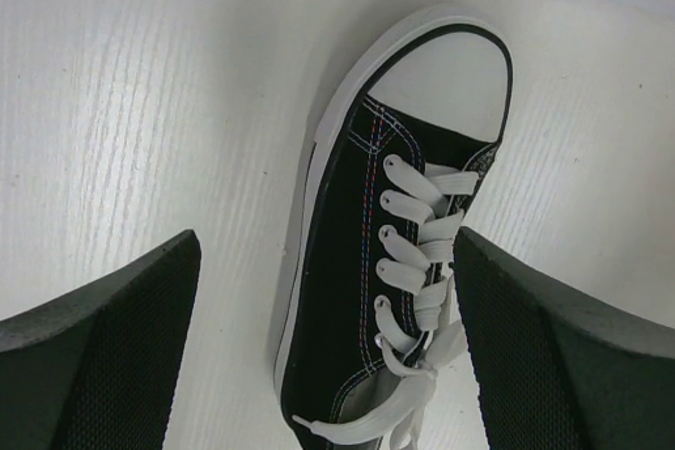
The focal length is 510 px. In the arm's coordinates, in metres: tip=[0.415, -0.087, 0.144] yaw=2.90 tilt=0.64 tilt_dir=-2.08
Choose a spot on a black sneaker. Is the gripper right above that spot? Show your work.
Black sneaker: at (408, 132)
Where the gripper would land: (277, 146)
Gap right in the picture: about 0.057 m
Gap up in the picture: about 0.013 m
Picture right, in the arm's axes = (cos(yaw), sin(yaw)) = (cos(2.90), sin(2.90)) = (-0.971, 0.239)
Picture up, in the arm's axes = (-sin(yaw), cos(yaw)) = (-0.239, -0.971)
Move = gap right * picture right + gap up * picture up = 0.057 * (-0.971, 0.239) + 0.013 * (-0.239, -0.971) = (-0.058, 0.001) m
New position = tip + move = (0.415, -0.087) + (-0.058, 0.001) = (0.357, -0.086) m
Distance to move = sqrt((-0.058)^2 + 0.001^2) = 0.058 m
Lined up (within 0.02 m)? 0.058 >= 0.02, so no
